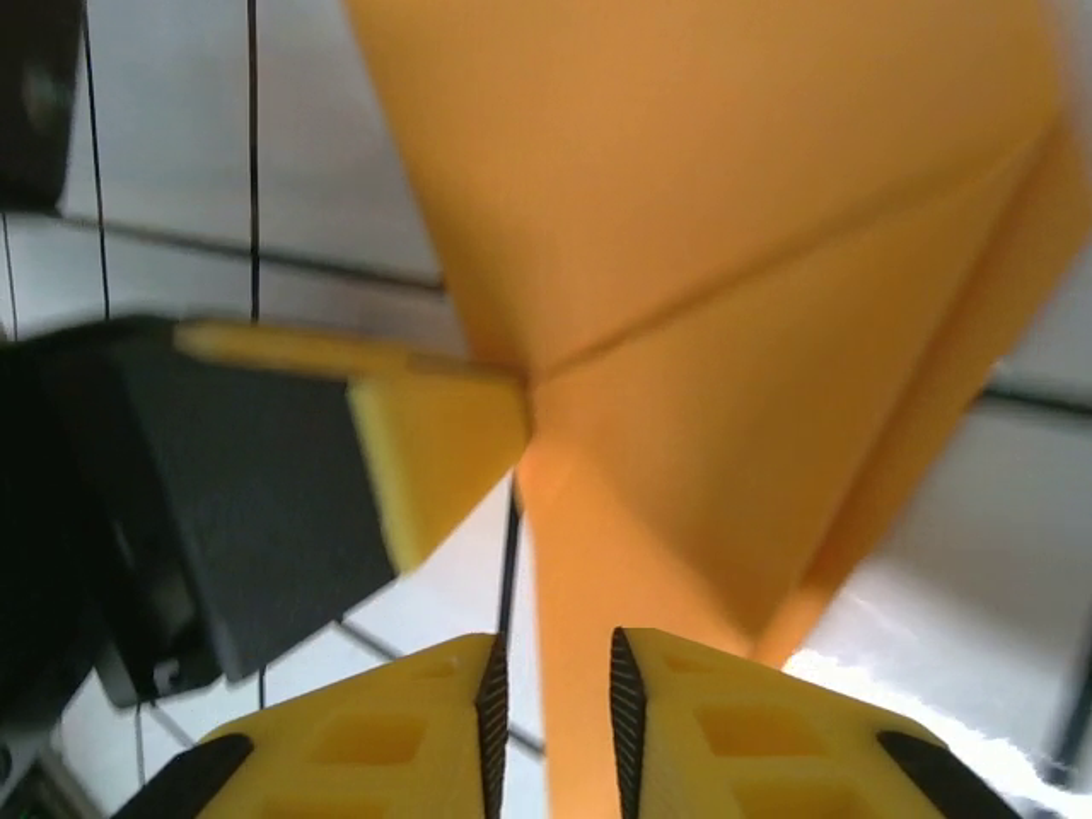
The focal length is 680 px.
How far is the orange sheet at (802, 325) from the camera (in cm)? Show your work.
Actual size ≈ 8.9 cm
Endpoints: (531, 394), (1069, 258)
Size in the image = √((1069 - 531)² + (394 - 258)²) = 555 px
Distance from the camera = focal length × actual size / size in the image = 680 × 8.9 / 555 = 10.9 cm
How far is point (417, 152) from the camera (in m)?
0.148
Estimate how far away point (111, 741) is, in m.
0.331
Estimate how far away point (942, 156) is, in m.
0.091
